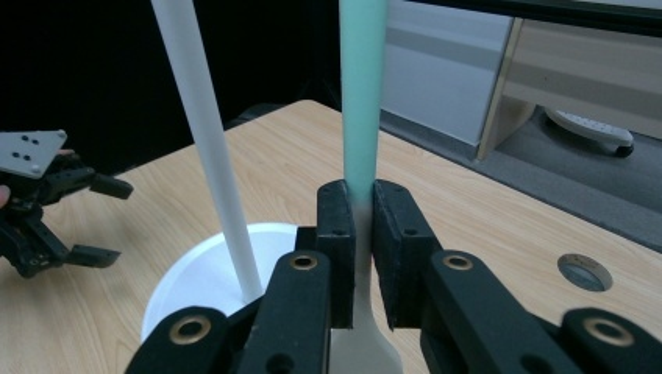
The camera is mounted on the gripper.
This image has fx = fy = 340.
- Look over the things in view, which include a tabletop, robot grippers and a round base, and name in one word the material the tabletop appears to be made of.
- Wood
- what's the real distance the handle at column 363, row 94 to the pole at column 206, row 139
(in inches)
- About 5.8 inches, straight-line.
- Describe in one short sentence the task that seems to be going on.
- A robot gripper is grasping a two-tone green and whitish handle or stick above a table.
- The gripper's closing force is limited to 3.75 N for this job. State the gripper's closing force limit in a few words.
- 3.75 N
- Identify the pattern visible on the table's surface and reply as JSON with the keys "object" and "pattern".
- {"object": "table", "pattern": "wood grain"}
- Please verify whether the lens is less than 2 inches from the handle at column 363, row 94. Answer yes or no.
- no
